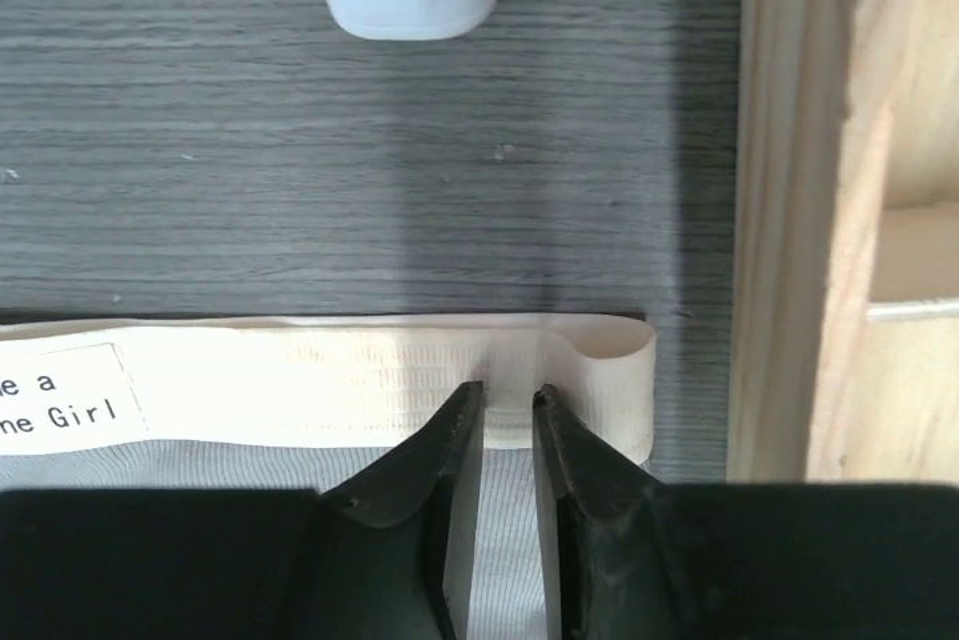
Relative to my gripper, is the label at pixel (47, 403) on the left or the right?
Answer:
left
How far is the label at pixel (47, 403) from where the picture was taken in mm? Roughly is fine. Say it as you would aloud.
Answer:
one hundred fifty-five millimetres
